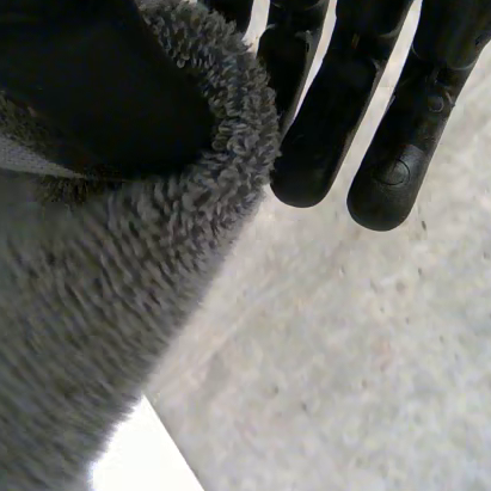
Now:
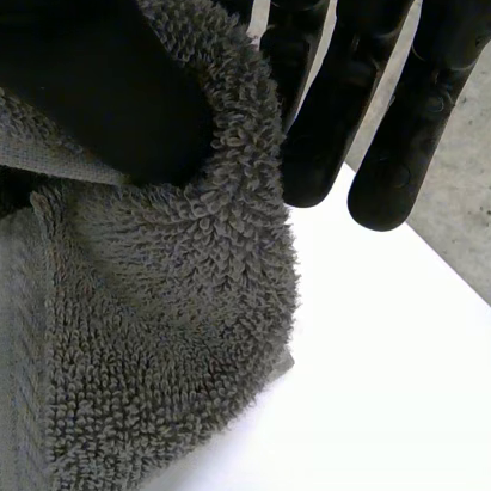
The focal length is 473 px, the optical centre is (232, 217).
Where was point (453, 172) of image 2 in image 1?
[262, 462]
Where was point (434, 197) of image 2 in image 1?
[243, 485]
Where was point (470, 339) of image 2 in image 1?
out of view
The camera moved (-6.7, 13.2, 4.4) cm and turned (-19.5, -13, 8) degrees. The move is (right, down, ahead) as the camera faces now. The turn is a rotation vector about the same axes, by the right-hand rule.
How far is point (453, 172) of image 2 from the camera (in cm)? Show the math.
In image 1: (262, 462)
Lens distortion: small
Without the rotation = (262, 462) rotated by (19.5, 13, -8) degrees = (386, 276)
Disparity in y = 276 - 172 = 104 px
Pixels from centre = 276 - 217 = 59 px
Depth = (focal length * move down - pixels from centre * move ahead) / disparity = (473 * 13.2 - 59 * 4.4) / 104 = (6243.6 - 259.6) / 104 = 5984 / 104 = 57.5 cm
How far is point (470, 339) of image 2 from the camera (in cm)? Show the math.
In image 1: out of view, so can't triangulate
Depth by eye ≈ 46.7 cm
